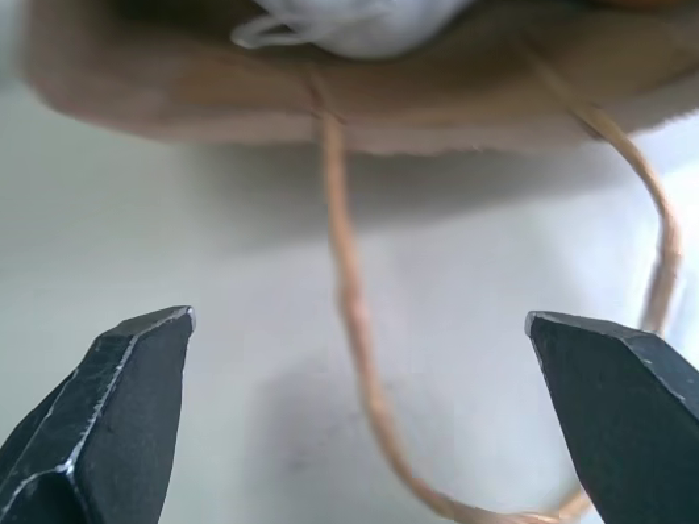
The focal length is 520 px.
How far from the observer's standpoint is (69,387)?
0.214 feet

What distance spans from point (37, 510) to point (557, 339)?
0.281 feet

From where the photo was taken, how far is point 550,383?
9.9 cm

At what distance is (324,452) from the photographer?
129 millimetres

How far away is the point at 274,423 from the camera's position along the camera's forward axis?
13.1 centimetres

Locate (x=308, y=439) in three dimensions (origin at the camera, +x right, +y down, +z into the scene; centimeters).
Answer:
(-1.0, 4.5, 13.0)

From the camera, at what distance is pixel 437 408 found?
5.31 inches

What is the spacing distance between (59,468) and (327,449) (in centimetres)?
8.3

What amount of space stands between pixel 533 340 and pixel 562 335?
12 mm

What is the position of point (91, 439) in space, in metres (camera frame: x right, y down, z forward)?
(-0.030, 0.021, 0.059)

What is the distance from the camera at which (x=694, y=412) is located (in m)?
0.065

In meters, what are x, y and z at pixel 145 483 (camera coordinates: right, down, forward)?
(-0.028, 0.030, 0.069)

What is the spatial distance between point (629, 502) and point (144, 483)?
6.9 centimetres

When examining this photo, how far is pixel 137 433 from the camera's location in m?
0.069

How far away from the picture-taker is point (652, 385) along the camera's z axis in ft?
0.231

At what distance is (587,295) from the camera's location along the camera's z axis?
158mm
